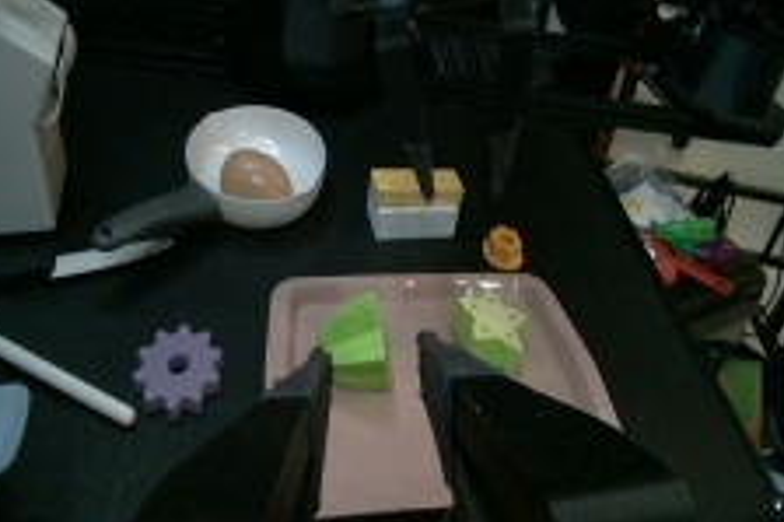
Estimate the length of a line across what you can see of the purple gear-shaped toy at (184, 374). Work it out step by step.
Physical size: about 4.7 cm
Edges: (144, 363), (218, 384)
Size in pixels = sqrt((218 - 144)^2 + (384 - 363)^2) = 77 px
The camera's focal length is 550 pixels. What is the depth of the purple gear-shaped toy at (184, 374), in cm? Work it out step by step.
Depth = focal length * physical size / size in pixels = 550 * 4.7 / 77 = 33.6 cm
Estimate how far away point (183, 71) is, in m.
0.580
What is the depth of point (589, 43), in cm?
76.4
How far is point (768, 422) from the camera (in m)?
1.315
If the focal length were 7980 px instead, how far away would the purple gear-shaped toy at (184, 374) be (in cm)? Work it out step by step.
Depth = focal length * physical size / size in pixels = 7980 * 4.7 / 77 = 487.1 cm
